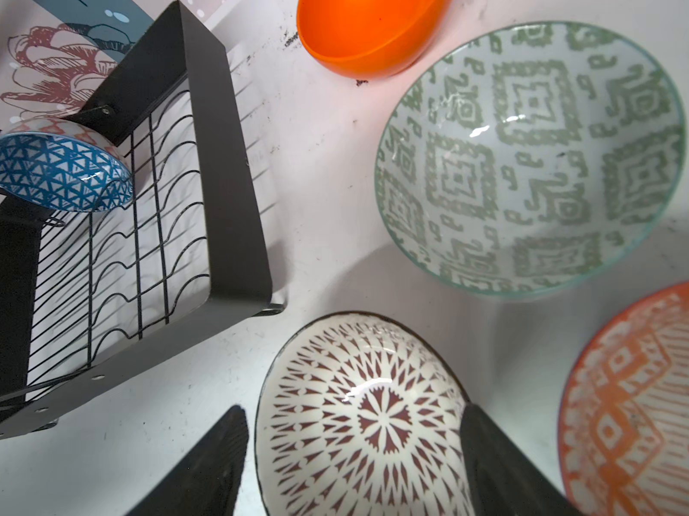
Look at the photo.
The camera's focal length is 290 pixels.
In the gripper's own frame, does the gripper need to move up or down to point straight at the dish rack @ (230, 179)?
Shift up.

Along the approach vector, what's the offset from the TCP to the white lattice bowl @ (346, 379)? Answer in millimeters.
Around 66mm forward.

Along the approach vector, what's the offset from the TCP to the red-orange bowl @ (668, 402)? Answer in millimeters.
Around 21mm forward.

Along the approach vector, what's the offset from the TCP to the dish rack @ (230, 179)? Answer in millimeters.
Around 154mm forward.

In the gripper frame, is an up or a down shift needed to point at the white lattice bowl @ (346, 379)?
Move the gripper down.

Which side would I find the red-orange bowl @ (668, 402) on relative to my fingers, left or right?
Right.

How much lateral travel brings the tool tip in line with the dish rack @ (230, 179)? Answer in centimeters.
Maybe 9.5cm left.

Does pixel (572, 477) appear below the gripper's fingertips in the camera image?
Yes.

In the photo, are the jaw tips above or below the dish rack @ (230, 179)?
In the photo, the jaw tips are below the dish rack @ (230, 179).

